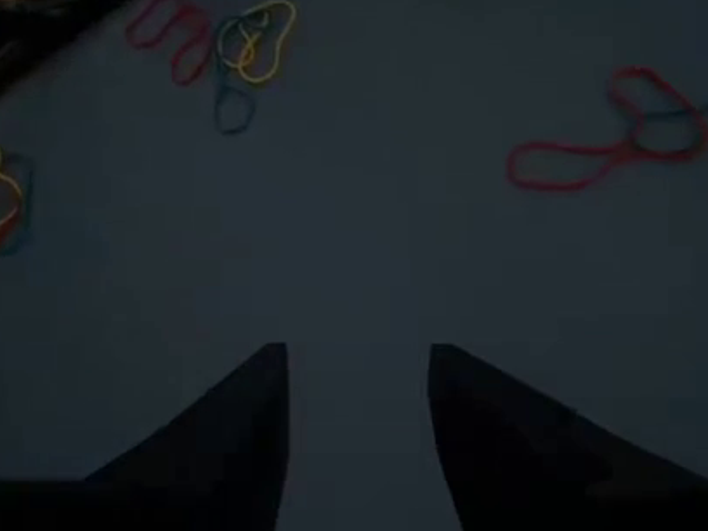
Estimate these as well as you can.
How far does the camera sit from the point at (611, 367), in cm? 31.3
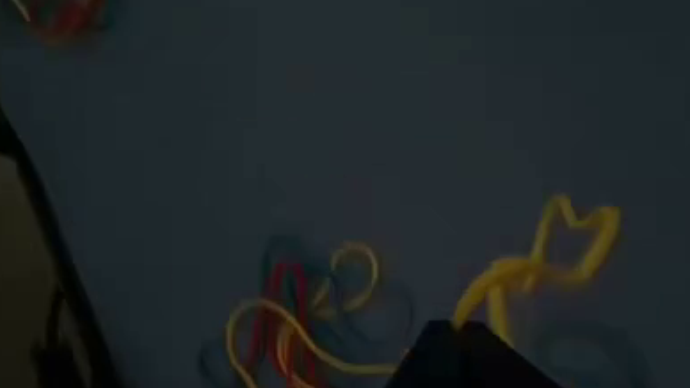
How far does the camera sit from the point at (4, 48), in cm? 47.9
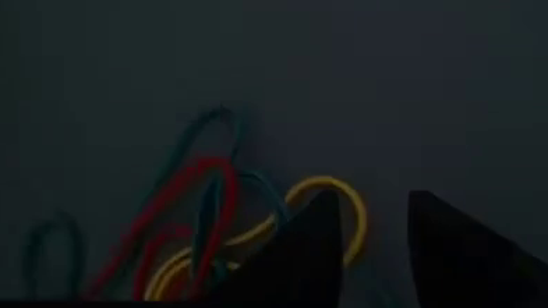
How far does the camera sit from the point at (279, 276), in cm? 6.6
